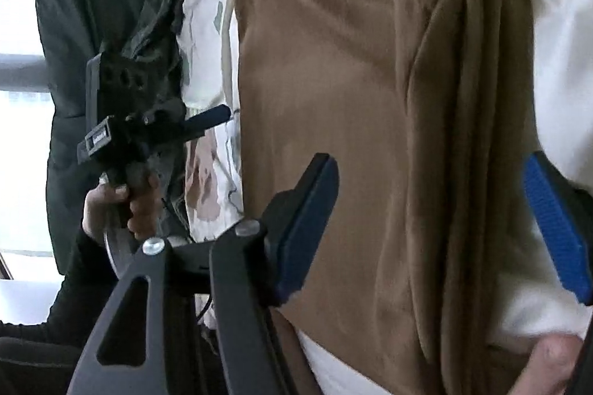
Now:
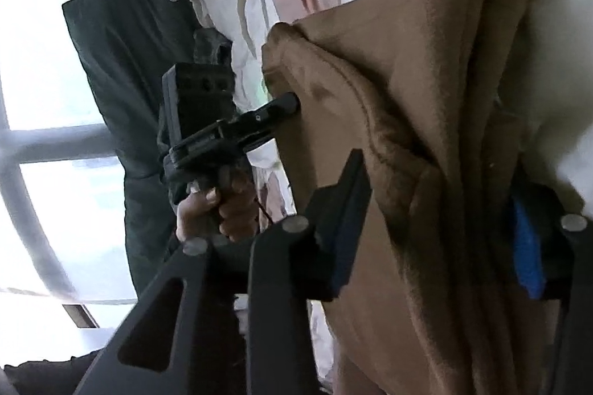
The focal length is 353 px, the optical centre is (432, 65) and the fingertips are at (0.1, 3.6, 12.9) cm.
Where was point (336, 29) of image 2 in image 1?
out of view
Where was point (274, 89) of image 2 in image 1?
[239, 9]
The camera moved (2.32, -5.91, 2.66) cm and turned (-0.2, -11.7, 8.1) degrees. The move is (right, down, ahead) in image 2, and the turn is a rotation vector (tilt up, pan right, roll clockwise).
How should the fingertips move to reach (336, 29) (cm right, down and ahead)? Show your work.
Same point in image 1: out of view, so can't triangulate
Depth ≈ 18.5 cm
Right of the camera ≈ -5.2 cm
Down from the camera ≈ -1.9 cm
Offset = (right, down, depth) - fingertips = (-5.2, -1.9, 18.5) - (0.1, 3.6, 12.9) = (-5.3, -5.5, 5.6) cm
If I closed now, would that point be between the fingertips? no
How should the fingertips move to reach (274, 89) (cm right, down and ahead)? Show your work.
Same point in image 1: (239, 9)
Lens distortion: too large to triangulate
Depth ≈ 26.1 cm
Right of the camera ≈ -12.7 cm
Down from the camera ≈ 1.9 cm
Offset = (right, down, depth) - fingertips = (-12.7, 1.9, 26.1) - (0.1, 3.6, 12.9) = (-12.8, -1.7, 13.2) cm
If I closed now, would that point be between the fingertips? no
